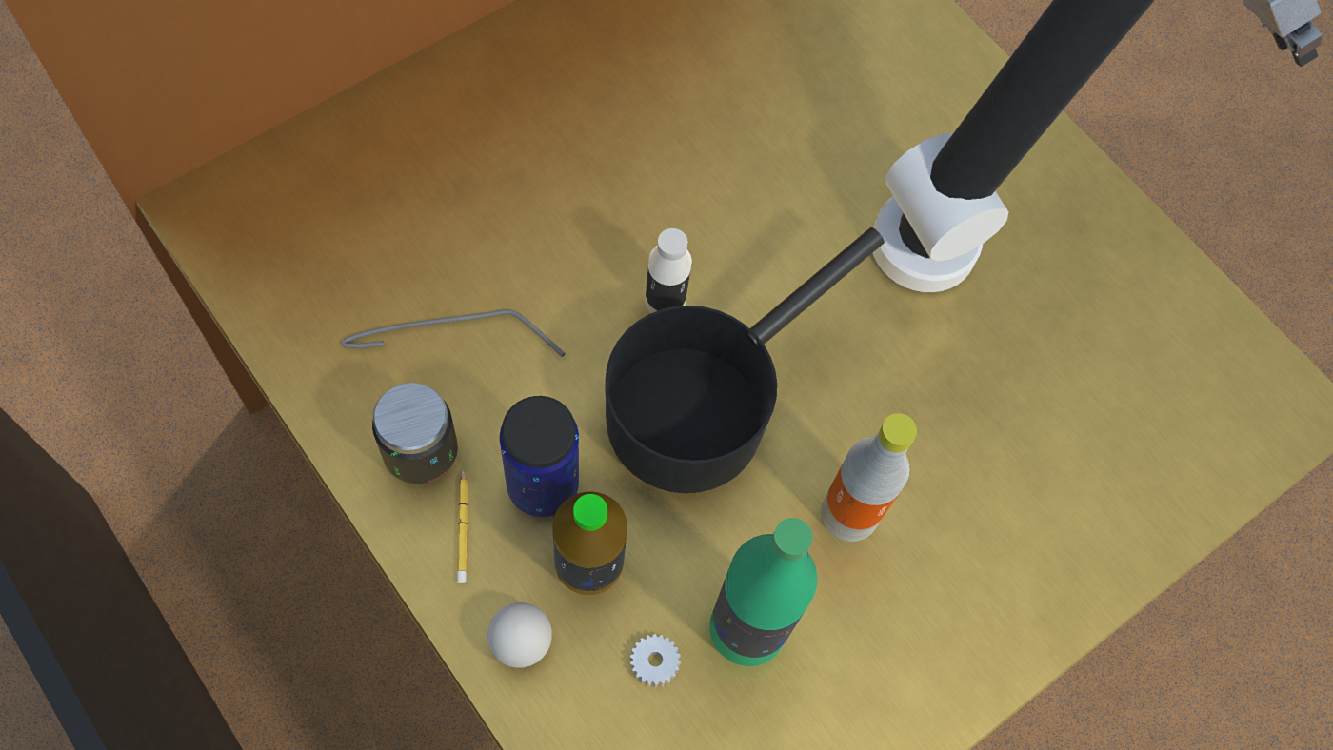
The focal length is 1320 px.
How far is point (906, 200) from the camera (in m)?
1.38
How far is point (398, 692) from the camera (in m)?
1.84
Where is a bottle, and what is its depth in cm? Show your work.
Position in the image: (869, 481)
Edge pixels: (843, 461), (900, 491)
Size in the image = √((900 - 843)² + (491 - 461)²) = 64 px
Physical size ≈ 5.9 cm
Distance = focal length · physical size / size in the image = 1320 · 5.9 / 64 = 121.7 cm
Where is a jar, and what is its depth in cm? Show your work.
Position in the image: (540, 455)
Edge pixels: (502, 456), (578, 456)
Size in the image = 578 - 502 = 76 px
Physical size ≈ 7.0 cm
Distance = focal length · physical size / size in the image = 1320 · 7.0 / 76 = 121.6 cm
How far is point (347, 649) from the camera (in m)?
1.86
